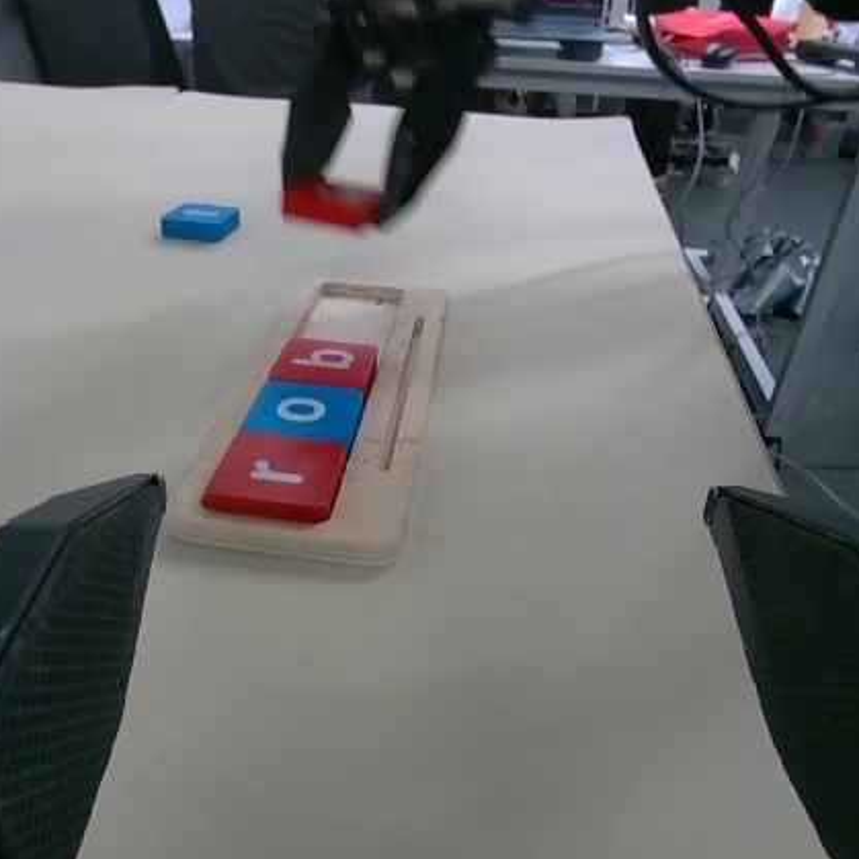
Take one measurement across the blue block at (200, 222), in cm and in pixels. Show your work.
Physical size ≈ 3.4 cm
Opposite edges: (162, 222), (238, 222)
Size in pixels = 238 - 162 = 76 px
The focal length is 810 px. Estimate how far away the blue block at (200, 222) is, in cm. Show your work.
Depth = focal length · physical size / size in pixels = 810 · 3.4 / 76 = 36.2 cm
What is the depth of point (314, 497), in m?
0.192
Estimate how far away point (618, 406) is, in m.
0.258
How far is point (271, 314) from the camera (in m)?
0.300
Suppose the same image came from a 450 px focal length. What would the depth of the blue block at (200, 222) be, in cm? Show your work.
Depth = focal length · physical size / size in pixels = 450 · 3.4 / 76 = 20.1 cm
